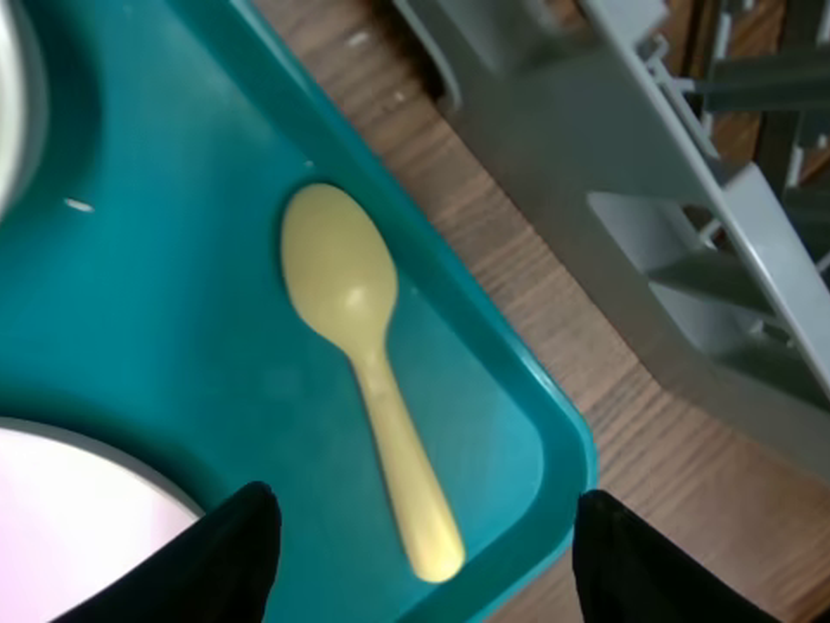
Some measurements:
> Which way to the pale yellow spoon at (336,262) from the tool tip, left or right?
Left.
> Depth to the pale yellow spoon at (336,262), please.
17.1 centimeters.
